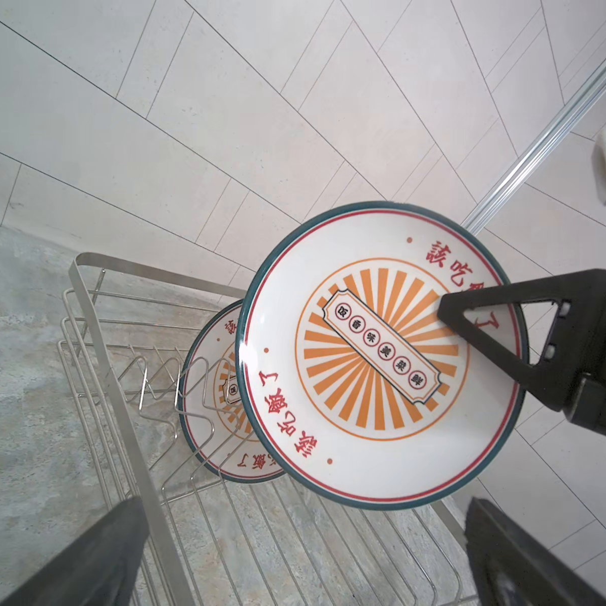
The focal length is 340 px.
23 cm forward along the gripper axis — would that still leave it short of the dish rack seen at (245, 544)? no
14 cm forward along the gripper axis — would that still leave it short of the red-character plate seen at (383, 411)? no
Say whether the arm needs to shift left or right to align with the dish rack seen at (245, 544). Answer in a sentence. The dish rack seen at (245, 544) is positioned to the gripper's left.
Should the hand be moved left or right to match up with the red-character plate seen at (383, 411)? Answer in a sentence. To bring the tool in line with the red-character plate seen at (383, 411), nudge it right.
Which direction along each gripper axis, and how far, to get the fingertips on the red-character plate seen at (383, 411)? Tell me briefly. Go 5.3 cm right, 5.9 cm down and 11.1 cm forward.
